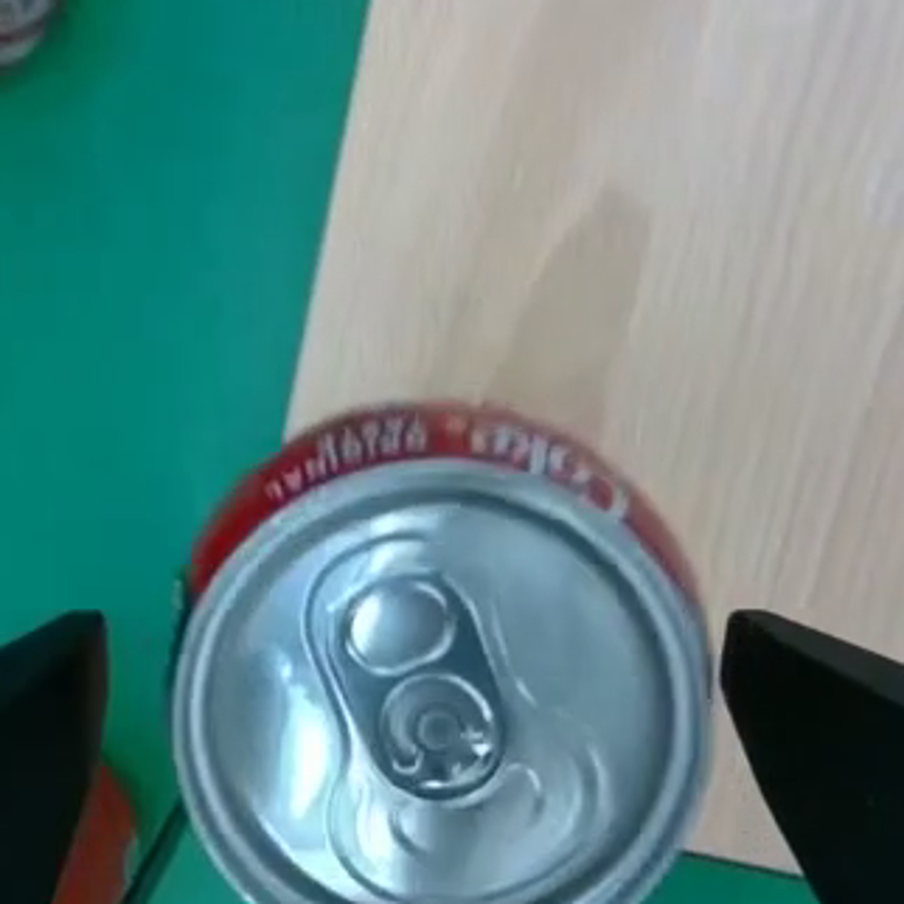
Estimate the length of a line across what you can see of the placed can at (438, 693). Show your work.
Physical size ≈ 5.4 cm
Edge pixels: (172, 693), (708, 693)
Apparent size = 708 - 172 = 536 px
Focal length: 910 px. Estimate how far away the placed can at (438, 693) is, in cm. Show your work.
Distance = focal length * physical size / apparent size = 910 * 5.4 / 536 = 9.2 cm
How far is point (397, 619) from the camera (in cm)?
9.0
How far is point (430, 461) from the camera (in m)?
0.088
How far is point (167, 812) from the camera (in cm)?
26.8
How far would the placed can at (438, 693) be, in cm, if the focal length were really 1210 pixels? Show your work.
Distance = focal length * physical size / apparent size = 1210 * 5.4 / 536 = 12.2 cm
